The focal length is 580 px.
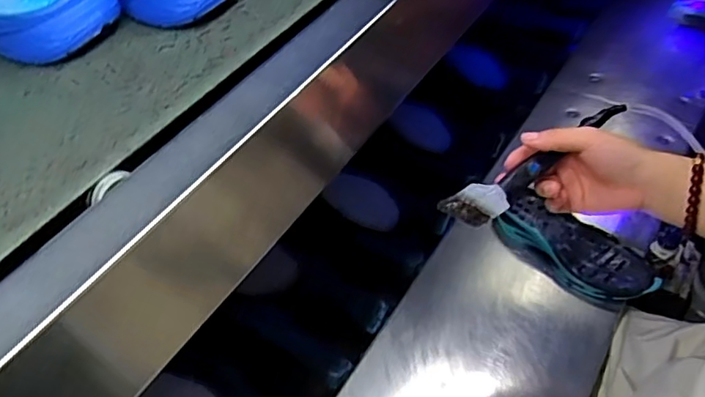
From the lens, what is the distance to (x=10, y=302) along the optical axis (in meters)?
0.27

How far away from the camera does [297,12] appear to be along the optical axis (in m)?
0.44

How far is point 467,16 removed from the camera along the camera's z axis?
1.24m

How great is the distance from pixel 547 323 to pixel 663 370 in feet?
0.53

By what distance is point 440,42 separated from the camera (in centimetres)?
125.6

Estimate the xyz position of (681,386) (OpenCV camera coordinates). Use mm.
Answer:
(305, 174, 535)

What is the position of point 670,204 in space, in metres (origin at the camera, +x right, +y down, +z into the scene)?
(0.255, 0.005, 0.462)

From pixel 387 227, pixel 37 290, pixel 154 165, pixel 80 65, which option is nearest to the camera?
pixel 37 290

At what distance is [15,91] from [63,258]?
180mm

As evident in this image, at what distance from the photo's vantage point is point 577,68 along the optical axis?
43.86 inches

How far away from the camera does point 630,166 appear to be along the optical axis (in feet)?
1.53

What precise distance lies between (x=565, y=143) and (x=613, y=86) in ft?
2.14

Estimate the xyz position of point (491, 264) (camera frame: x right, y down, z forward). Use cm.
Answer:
(18.8, 9.0, 77.9)

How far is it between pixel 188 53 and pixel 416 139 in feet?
2.03

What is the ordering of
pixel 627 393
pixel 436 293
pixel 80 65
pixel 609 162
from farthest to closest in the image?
pixel 436 293
pixel 627 393
pixel 609 162
pixel 80 65

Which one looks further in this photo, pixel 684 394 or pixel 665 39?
pixel 665 39

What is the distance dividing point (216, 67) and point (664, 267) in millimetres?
663

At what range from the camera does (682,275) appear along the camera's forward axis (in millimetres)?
805

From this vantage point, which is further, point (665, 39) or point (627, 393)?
point (665, 39)

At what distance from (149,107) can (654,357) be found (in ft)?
1.85

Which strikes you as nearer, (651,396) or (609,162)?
(609,162)

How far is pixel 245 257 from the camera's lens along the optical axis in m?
0.77

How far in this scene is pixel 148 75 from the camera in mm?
400
